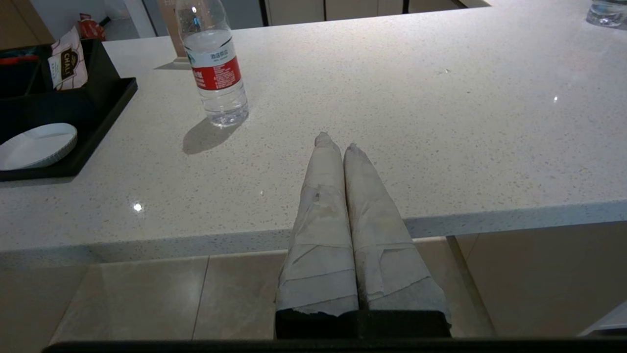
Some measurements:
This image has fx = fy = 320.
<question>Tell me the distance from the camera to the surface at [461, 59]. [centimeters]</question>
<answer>56.4 cm</answer>
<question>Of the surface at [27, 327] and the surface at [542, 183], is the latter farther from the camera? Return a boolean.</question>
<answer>False</answer>
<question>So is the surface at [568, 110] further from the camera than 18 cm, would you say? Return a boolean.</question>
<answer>True</answer>
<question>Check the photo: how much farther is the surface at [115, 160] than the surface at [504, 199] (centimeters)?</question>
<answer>8.9 cm</answer>
